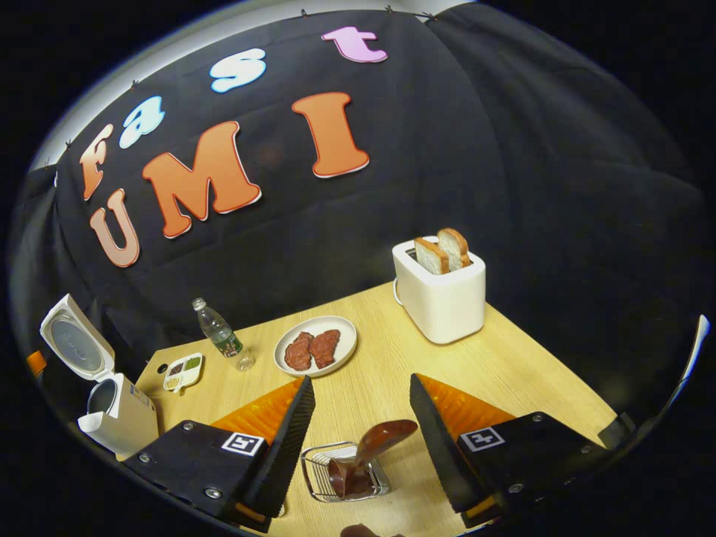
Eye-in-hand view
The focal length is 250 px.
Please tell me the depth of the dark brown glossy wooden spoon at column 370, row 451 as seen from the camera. 12.1 cm, roughly.
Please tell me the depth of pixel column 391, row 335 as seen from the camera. 48.3 cm, roughly.
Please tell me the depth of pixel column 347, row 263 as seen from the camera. 72.5 cm, roughly.
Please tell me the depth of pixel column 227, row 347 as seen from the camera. 45.9 cm, roughly.
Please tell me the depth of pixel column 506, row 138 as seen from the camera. 56.6 cm, roughly.
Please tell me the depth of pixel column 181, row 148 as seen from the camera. 48.3 cm, roughly.
